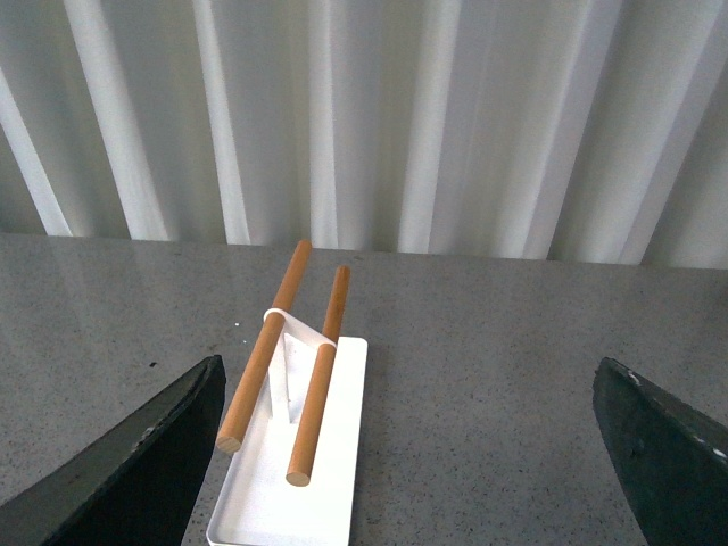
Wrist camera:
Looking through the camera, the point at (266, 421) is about 16.9 inches away.
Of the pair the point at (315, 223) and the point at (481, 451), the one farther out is the point at (315, 223).
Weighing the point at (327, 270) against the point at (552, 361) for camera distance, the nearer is the point at (552, 361).
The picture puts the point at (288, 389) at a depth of 16.2 inches.
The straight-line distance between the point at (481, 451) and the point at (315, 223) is 17.1 inches.
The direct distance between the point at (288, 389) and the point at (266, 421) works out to 1.7 inches.
